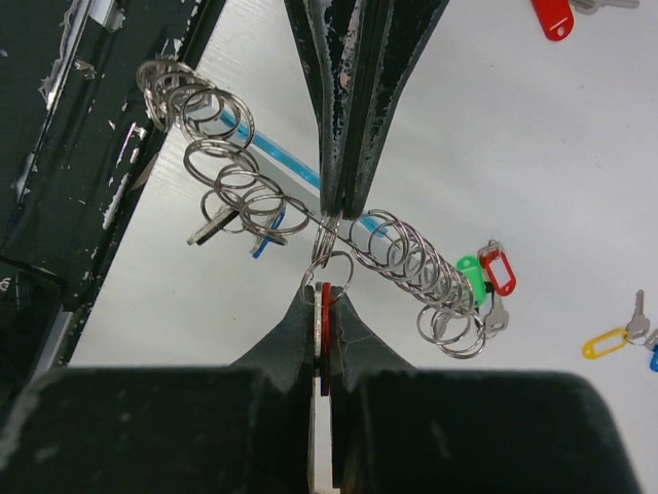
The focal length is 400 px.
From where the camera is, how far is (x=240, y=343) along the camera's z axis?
349 mm

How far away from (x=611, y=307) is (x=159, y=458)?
466 millimetres

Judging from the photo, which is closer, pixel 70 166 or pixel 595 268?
pixel 70 166

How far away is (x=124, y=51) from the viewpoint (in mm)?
270

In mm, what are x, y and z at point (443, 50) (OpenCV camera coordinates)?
(86, -148, 300)

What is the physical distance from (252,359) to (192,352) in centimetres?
29.1

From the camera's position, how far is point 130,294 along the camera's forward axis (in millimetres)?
324

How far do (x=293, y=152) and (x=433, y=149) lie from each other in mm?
112

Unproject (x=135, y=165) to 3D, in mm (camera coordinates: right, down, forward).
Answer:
(-143, -61, 294)

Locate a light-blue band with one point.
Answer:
[283,160]

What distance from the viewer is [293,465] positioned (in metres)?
0.058

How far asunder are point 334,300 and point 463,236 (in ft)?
0.825

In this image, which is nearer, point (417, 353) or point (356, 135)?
point (356, 135)

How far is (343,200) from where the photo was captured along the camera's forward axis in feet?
0.377

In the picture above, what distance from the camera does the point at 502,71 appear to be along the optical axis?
31.0 centimetres

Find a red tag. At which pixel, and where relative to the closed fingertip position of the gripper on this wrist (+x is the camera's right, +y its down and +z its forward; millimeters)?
(327, 309), offset (1, 1, -33)

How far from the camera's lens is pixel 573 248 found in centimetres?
36.6

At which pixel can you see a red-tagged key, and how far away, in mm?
[498,271], 356 mm

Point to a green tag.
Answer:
[468, 274]

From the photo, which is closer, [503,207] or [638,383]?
[503,207]

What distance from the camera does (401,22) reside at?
0.084 m
